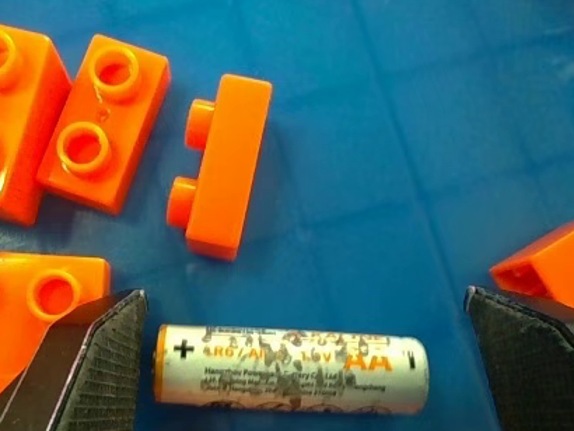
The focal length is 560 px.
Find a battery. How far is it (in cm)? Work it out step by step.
Position in the image: (290, 370)
Edge pixels: (154, 364), (429, 376)
Span in the image = sqrt((429 - 154)**2 + (376 - 364)**2) = 275 px
Actual span ~ 4.9 cm
Depth = focal length * actual span / span in the image = 560 * 4.9 / 275 = 10.0 cm
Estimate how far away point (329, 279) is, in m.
0.11
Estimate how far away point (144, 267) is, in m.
0.11
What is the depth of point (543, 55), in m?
0.13
